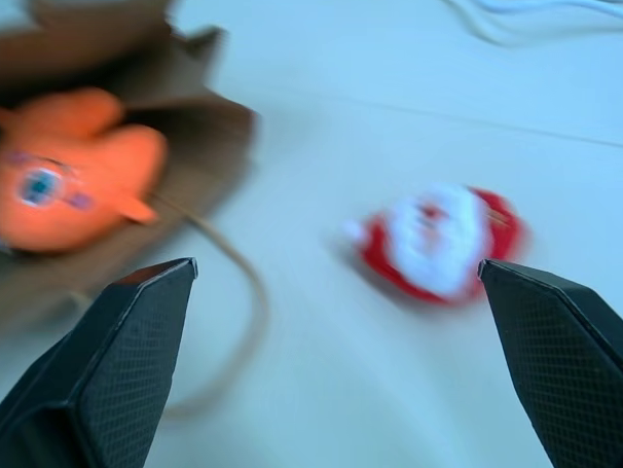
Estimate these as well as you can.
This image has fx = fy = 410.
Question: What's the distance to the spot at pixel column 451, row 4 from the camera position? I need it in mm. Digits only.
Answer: 398

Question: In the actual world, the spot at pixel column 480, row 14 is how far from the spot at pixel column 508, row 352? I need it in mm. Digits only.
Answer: 388

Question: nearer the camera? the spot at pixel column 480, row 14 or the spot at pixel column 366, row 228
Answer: spot at pixel column 366, row 228

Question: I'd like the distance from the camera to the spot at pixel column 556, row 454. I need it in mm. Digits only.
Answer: 71

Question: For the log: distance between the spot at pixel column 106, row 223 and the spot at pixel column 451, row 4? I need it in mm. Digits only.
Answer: 381

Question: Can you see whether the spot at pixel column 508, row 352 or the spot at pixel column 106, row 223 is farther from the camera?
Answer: spot at pixel column 106, row 223

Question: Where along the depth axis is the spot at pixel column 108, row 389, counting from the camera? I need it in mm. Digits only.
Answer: 60

